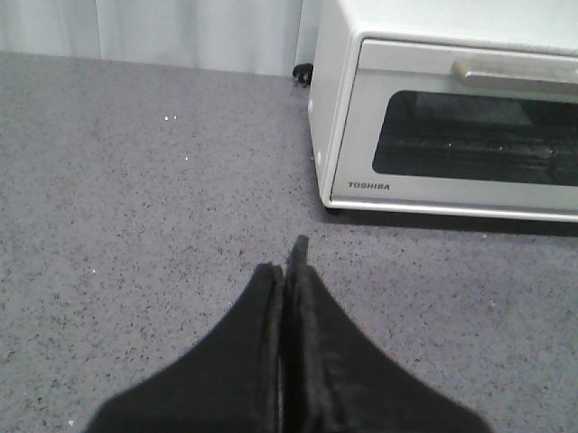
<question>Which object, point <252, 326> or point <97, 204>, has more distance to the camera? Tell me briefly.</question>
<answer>From the camera's viewpoint, the farther of point <252, 326> and point <97, 204> is point <97, 204>.</answer>
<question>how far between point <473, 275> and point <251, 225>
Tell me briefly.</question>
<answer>The 3D distance between point <473, 275> and point <251, 225> comes to 22cm.</answer>
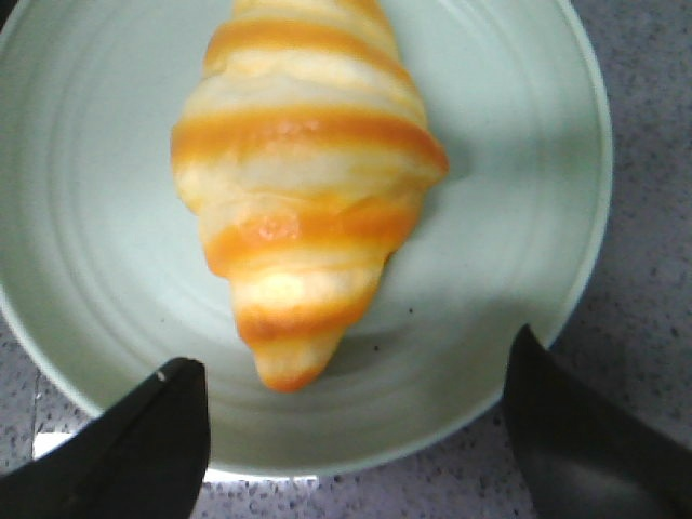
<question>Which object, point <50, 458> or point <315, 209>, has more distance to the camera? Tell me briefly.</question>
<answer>From the camera's viewpoint, the farther of point <50, 458> and point <315, 209> is point <315, 209>.</answer>
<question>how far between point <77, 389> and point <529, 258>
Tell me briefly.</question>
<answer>The 3D distance between point <77, 389> and point <529, 258> comes to 14cm.</answer>
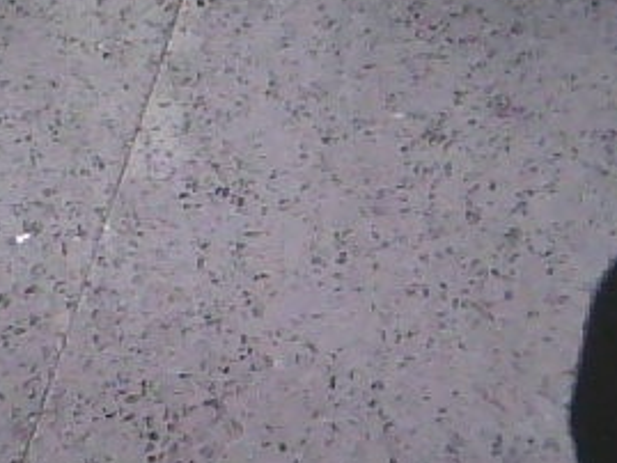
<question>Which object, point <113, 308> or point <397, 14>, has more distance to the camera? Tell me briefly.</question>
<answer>From the camera's viewpoint, the farther of point <113, 308> and point <397, 14> is point <397, 14>.</answer>
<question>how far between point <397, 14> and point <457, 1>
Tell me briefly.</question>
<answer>The 3D distance between point <397, 14> and point <457, 1> comes to 2cm.</answer>
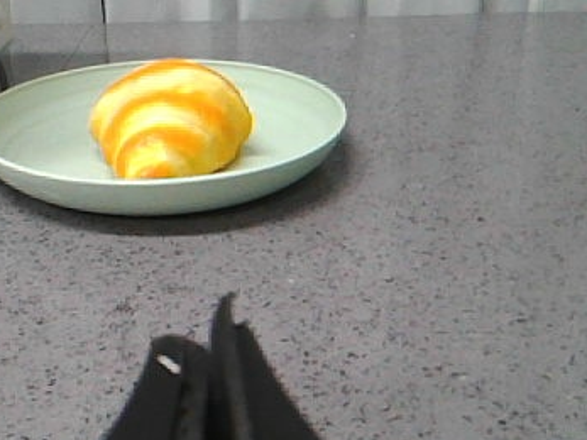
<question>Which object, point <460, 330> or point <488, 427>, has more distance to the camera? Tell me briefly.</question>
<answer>From the camera's viewpoint, the farther of point <460, 330> and point <488, 427> is point <460, 330>.</answer>
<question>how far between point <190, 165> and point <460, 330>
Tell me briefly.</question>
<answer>The 3D distance between point <190, 165> and point <460, 330> comes to 15cm.</answer>
